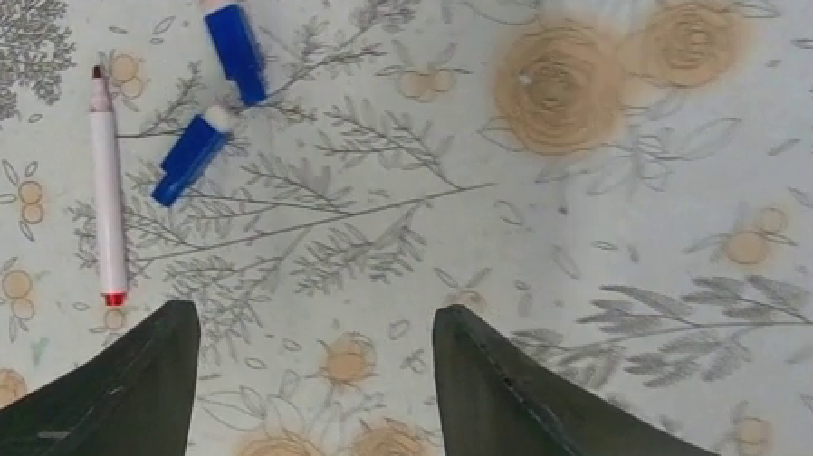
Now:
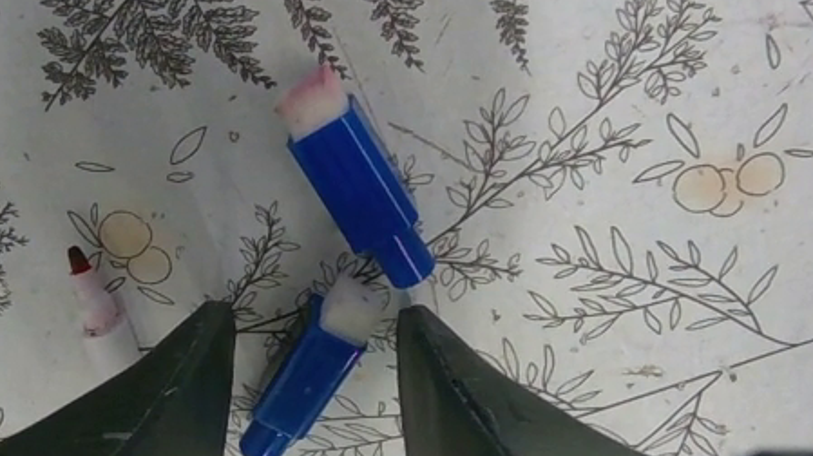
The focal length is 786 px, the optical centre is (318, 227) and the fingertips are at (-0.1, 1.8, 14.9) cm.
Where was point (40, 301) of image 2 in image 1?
[74, 99]
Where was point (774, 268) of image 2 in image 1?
[450, 137]
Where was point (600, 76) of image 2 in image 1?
[361, 16]
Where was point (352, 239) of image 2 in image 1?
[232, 86]
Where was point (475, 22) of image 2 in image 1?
out of view
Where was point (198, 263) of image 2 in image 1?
[155, 89]
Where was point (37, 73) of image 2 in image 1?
out of view
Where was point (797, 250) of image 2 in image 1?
[462, 128]
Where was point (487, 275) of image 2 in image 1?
[298, 118]
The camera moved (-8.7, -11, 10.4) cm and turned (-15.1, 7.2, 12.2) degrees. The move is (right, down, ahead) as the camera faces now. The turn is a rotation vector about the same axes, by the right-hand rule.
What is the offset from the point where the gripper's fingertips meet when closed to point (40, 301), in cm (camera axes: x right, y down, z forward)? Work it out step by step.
In image 1: (74, 99)
Lens distortion: small
Without the rotation = (74, 99) rotated by (15.1, -7.2, -12.2) degrees = (-111, -65)
Parallax in y = -65 − 301 = -366 px
Pixels from centre = -65 − 227 = -292 px
Depth = (focal length × move down − pixels from centre × move ahead) ÷ parallax = (786 × (-11) − (-292) × 10.4) ÷ (-366) = (-8646 − (-3036.8)) ÷ (-366) = -5609.2 ÷ (-366) = 15.3 cm
Right of the camera = (x − centre x) × depth ÷ focal length = (40 − 318) × 15.3 ÷ 786 = -5.4 cm
Down from the camera = (y − centre y) × depth ÷ focal length = (301 − 227) × 15.3 ÷ 786 = 1.4 cm
From the fingertips = (right, down, depth) − fingertips = (-5.4, 1.4, 15.3) − (-0.1, 1.8, 14.9) = (-5.3, -0.4, 0.4) cm
Between the fingers? no
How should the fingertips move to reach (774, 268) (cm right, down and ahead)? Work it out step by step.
In image 1: (450, 137)
Lens distortion: small
Without the rotation = (450, 137) rotated by (15.1, -7.2, -12.2) degrees = (310, -98)
Parallax in x = 310 − 774 = -464 px
Pixels from centre = 310 − 318 = -8 px
Depth = (focal length × move right − pixels from centre × move ahead) ÷ parallax = (786 × (-8.7) − (-8) × 10.4) ÷ (-464) = (-6838.2 − (-83.2)) ÷ (-464) = -6755 ÷ (-464) = 14.6 cm
Right of the camera = (x − centre x) × depth ÷ focal length = (774 − 318) × 14.6 ÷ 786 = 8.5 cm
Down from the camera = (y − centre y) × depth ÷ focal length = (268 − 227) × 14.6 ÷ 786 = 0.8 cm
From the fingertips = (right, down, depth) − fingertips = (8.5, 0.8, 14.6) − (-0.1, 1.8, 14.9) = (8.6, -1.0, -0.3) cm
Between the fingers? no
